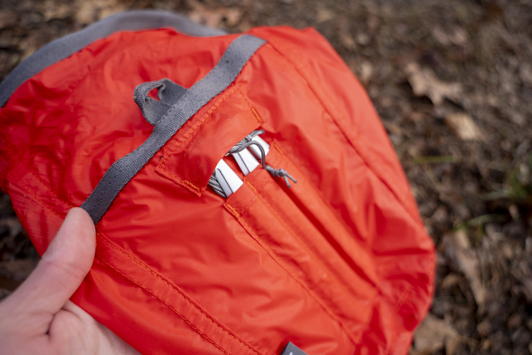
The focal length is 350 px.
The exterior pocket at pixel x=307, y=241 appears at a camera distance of 0.198 m.
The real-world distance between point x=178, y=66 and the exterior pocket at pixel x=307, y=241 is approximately 0.122 m.
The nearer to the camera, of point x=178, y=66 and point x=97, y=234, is point x=97, y=234.
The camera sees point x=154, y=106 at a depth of 0.178 m.
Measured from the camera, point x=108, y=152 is 0.174 m away.
